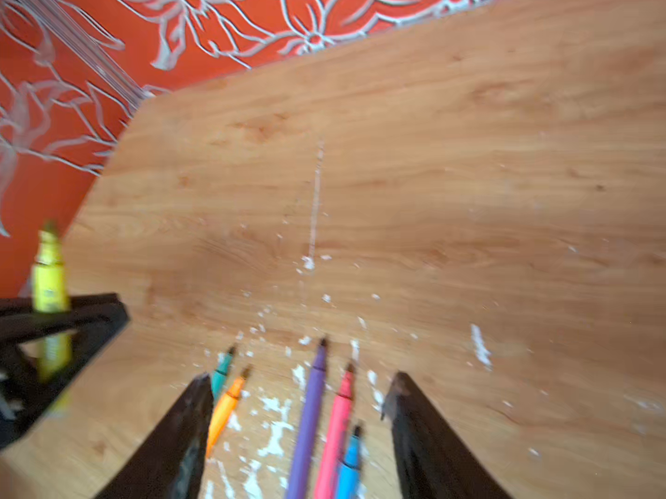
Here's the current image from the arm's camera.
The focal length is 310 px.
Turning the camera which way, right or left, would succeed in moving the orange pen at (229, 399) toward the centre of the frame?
left

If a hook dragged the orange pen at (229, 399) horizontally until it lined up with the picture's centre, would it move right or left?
right

